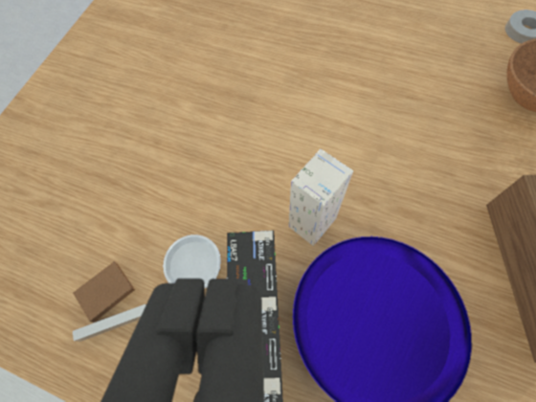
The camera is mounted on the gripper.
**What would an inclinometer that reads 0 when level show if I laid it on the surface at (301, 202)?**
Roughly 90°.

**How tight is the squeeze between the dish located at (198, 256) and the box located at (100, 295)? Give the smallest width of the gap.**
Roughly 4.9 cm.

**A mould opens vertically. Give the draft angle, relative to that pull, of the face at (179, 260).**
Roughly 90°.

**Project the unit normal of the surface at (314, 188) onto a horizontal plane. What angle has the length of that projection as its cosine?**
Roughly 90°.

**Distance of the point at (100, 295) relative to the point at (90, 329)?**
Roughly 4.6 cm.

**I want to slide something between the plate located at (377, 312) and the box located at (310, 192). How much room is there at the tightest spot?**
Roughly 1.8 cm.

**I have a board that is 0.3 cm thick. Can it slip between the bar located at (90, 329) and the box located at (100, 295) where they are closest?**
Yes.

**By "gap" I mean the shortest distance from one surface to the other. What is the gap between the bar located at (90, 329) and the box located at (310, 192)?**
Roughly 23.2 cm.

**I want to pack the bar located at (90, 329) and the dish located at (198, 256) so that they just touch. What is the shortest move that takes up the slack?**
Roughly 4.1 cm.

